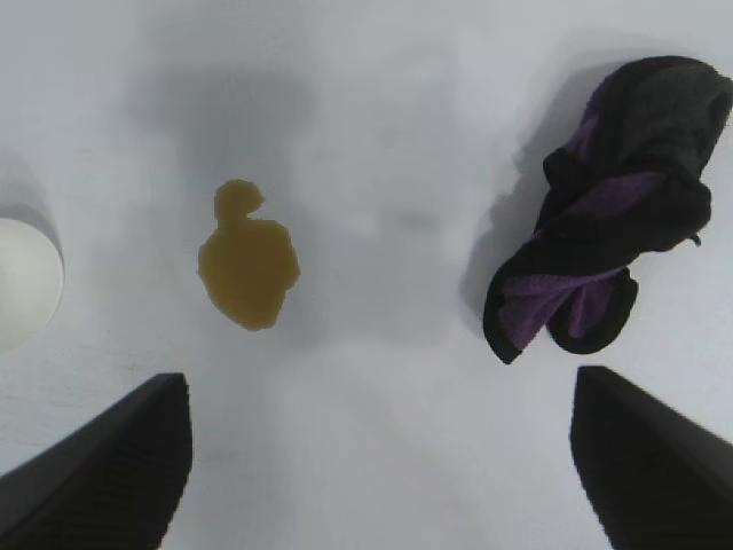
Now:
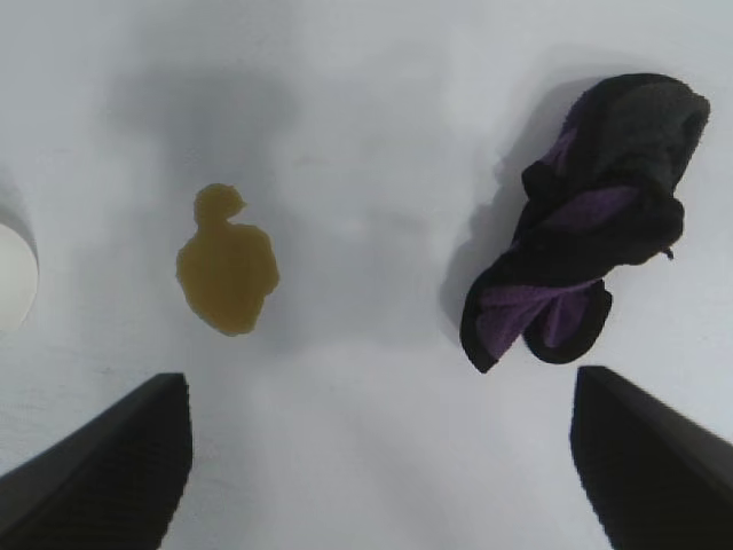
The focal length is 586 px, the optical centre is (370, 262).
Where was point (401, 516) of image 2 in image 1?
[426, 509]
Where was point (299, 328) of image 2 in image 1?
[320, 322]
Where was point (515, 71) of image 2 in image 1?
[535, 58]
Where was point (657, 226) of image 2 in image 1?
[684, 211]
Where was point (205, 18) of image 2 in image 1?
[221, 15]
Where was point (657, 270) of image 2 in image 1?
[684, 258]
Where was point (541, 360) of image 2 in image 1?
[565, 350]
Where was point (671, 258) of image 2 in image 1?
[698, 244]
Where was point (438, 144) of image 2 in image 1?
[456, 135]
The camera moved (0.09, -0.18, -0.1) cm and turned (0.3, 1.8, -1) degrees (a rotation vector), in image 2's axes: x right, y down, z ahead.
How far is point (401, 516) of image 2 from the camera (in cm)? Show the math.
Same point in image 1: (426, 509)
Lens distortion: small
With the camera's turn undone = (426, 509) rotated by (-0.3, -1.8, 1) degrees = (403, 513)
Shift in y = 513 − 516 = -3 px, too small to triangulate
Depth ≈ 29.2 cm
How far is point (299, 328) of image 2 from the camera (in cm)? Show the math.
Same point in image 1: (320, 322)
Lens distortion: small
With the camera's turn undone = (320, 322) rotated by (-0.3, -1.8, 1) degrees = (300, 324)
Shift in y = 324 − 328 = -4 px, too small to triangulate
Depth ≈ 30.9 cm
